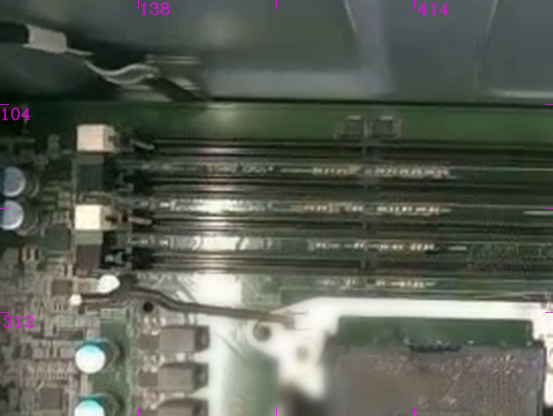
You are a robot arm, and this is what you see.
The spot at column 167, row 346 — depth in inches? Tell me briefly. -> About 8.8 in from the camera.
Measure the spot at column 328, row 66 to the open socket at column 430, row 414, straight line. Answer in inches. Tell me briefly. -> roughly 3.7 in
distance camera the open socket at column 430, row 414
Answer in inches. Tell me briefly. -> I'd say 8.2 in.
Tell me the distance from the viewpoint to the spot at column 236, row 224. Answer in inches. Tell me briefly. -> The spot at column 236, row 224 sits about 8.9 in away.
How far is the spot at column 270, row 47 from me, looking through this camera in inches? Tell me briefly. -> I'd say 7.1 in.
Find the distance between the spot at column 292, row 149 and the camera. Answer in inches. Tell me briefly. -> 8.8 in or so.
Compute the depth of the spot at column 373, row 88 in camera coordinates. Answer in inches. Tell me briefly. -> It's roughly 8.3 in from the lens.
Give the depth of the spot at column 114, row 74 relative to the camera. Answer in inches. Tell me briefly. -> 8.3 in or so.
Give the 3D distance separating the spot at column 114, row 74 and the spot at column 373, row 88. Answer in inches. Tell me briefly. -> About 2.5 in apart.
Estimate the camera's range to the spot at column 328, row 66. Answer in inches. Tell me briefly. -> 7.6 in, roughly.
